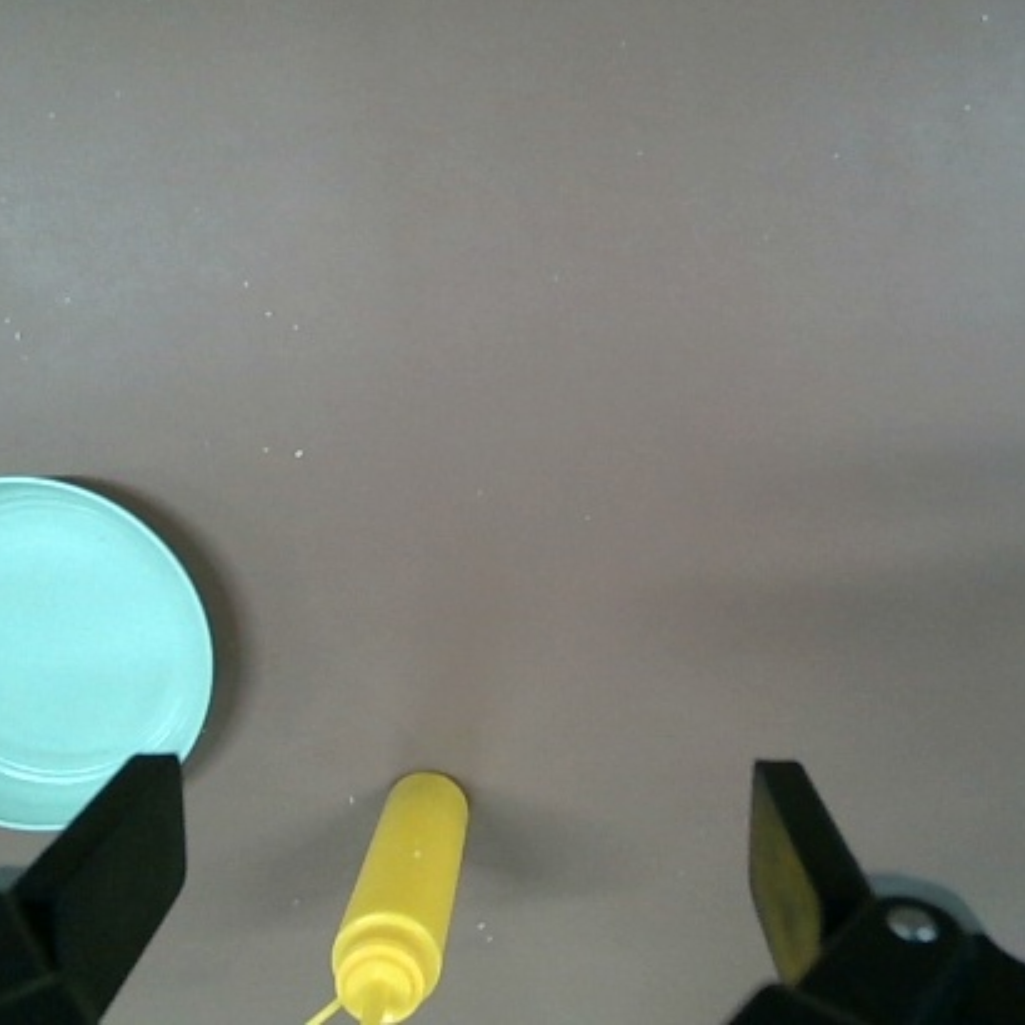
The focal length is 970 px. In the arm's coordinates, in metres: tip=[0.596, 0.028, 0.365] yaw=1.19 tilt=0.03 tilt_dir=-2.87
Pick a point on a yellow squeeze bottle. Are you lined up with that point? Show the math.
Yellow squeeze bottle: pixel (388, 951)
Where the gripper would land: (527, 477)
Error right in the image ≈ -0.057 m
Error up in the image ≈ -0.180 m
Image right, in the arm's axes = (cos(yaw), sin(yaw)) = (cos(1.19), sin(1.19)) = (0.372, 0.928)
Image up, in the arm's axes = (-sin(yaw), cos(yaw)) = (-0.928, 0.372)
Move = error right × image right + error up × image up = -0.057 × (0.372, 0.928) + (-0.180) × (-0.928, 0.372) = (0.146, -0.120) m
Target = tip + move = (0.596, 0.028) + (0.146, -0.120) = (0.742, -0.092) m
Length of the move = √(0.146² + (-0.120)²) = 0.189 m
Lined up (within 0.02 m)? 0.189 ≥ 0.02, so no
